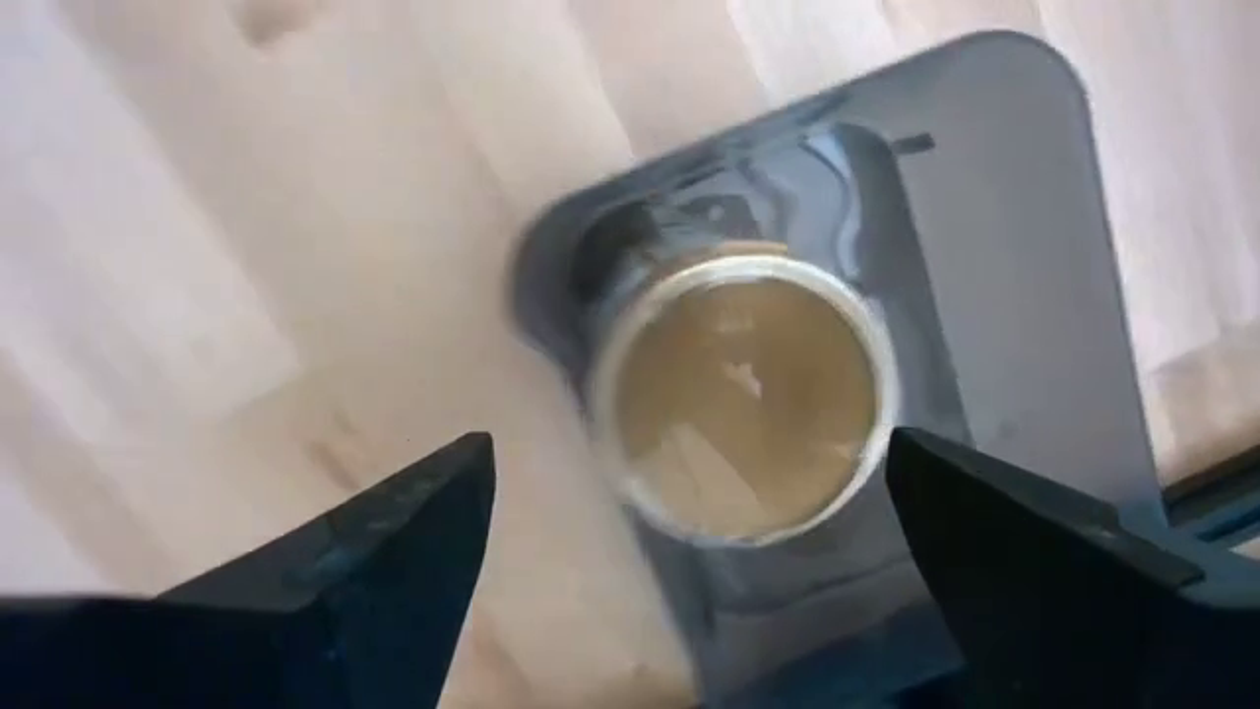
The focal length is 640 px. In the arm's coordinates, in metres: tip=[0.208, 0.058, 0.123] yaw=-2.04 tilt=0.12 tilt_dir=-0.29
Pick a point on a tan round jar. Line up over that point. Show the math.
Tan round jar: at (739, 416)
Going straight down, the gripper lands at: (684, 432)
Gap right in the picture: about 0.011 m
Gap up in the picture: about 0.003 m
Picture right, in the arm's axes = (cos(yaw), sin(yaw)) = (cos(-2.04), sin(-2.04)) = (-0.452, -0.892)
Picture up, in the arm's axes = (-sin(yaw), cos(yaw)) = (0.892, -0.452)
Move = gap right * picture right + gap up * picture up = 0.011 * (-0.452, -0.892) + 0.003 * (0.892, -0.452) = (-0.002, -0.011) m
New position = tip + move = (0.208, 0.058) + (-0.002, -0.011) = (0.206, 0.047) m
Distance to move = sqrt((-0.002)^2 + (-0.011)^2) = 0.011 m
Already lined up (within 0.02 m)? 0.011 < 0.02, so yes
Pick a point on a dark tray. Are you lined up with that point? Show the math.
Dark tray: at (1024, 258)
Going straight down, the gripper lands at: (684, 432)
Gap right in the picture: about 0.131 m
Gap up in the picture: about 0.024 m
Picture right, in the arm's axes = (cos(yaw), sin(yaw)) = (cos(-2.04), sin(-2.04)) = (-0.452, -0.892)
Picture up, in the arm's axes = (-sin(yaw), cos(yaw)) = (0.892, -0.452)
Move = gap right * picture right + gap up * picture up = 0.131 * (-0.452, -0.892) + 0.024 * (0.892, -0.452) = (-0.038, -0.128) m
New position = tip + move = (0.208, 0.058) + (-0.038, -0.128) = (0.170, -0.070) m
Distance to move = sqrt((-0.038)^2 + (-0.128)^2) = 0.134 m
Lined up (within 0.02 m)? 0.134 >= 0.02, so no
